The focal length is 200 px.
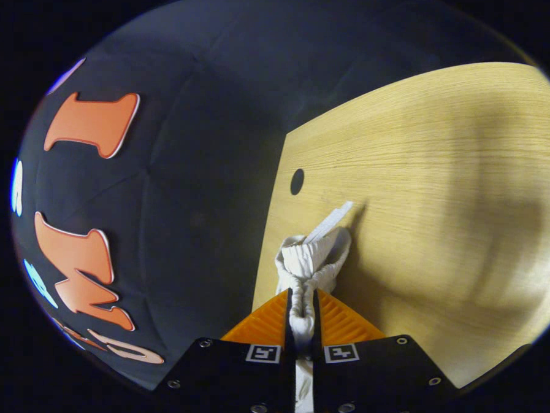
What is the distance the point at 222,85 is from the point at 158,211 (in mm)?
387

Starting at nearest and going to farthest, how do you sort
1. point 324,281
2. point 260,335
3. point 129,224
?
point 260,335
point 324,281
point 129,224

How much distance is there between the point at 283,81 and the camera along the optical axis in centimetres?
43.3

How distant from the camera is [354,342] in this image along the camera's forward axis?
2.51 inches

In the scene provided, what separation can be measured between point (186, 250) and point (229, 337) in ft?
1.444

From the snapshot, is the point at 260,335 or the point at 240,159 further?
the point at 240,159

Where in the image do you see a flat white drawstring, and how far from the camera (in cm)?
(330, 222), 17.1 cm

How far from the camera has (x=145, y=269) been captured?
40.6 centimetres

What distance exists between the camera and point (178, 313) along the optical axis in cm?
46.0

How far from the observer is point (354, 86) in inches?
16.06

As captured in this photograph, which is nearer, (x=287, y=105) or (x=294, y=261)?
(x=294, y=261)

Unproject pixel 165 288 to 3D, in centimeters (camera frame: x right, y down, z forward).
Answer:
(-29.7, 23.4, 43.7)

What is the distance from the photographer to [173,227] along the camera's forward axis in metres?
0.438

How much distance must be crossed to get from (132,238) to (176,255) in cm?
12.6

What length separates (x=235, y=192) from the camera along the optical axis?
0.510 m

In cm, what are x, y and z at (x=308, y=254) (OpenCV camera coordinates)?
(2.6, 4.3, 15.3)

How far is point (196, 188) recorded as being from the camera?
1.519 ft

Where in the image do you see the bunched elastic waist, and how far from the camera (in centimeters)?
(310, 259), 15.1 centimeters

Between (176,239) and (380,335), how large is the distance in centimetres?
47.9
